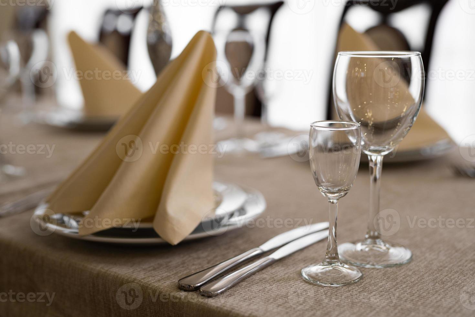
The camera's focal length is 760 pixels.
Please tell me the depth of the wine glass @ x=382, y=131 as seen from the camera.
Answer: 66.5 centimeters.
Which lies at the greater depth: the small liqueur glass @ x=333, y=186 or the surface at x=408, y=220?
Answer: The surface at x=408, y=220.
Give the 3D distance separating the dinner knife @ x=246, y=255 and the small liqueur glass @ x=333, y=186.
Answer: 10.4 centimeters.
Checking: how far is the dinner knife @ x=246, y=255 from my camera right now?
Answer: 66.5 centimeters.
